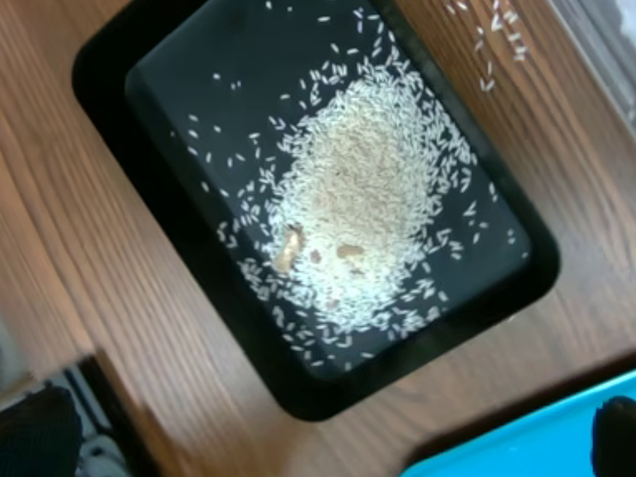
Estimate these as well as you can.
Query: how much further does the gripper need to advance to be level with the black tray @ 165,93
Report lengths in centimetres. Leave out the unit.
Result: 29.0
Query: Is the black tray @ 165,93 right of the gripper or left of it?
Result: left
